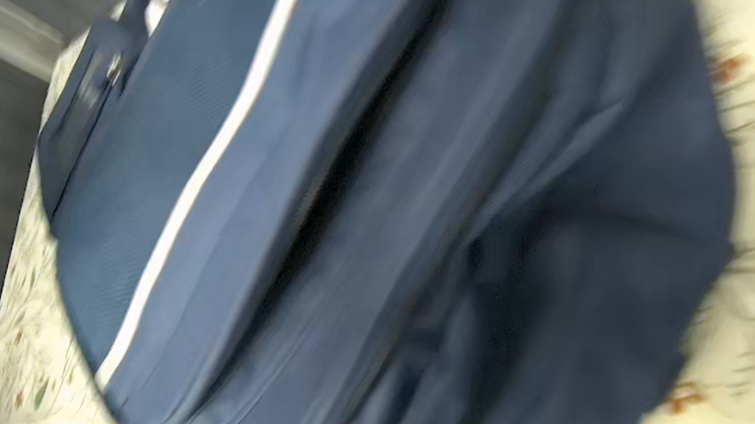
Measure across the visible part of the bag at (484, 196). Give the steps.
True size: about 37.0 cm
Edges: (43, 129), (728, 234)
Apparent size = sqrt((728 - 43)^2 + (234 - 129)^2) = 693 px
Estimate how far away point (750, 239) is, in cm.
18.4
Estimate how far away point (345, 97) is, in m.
0.145
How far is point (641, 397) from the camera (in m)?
0.175
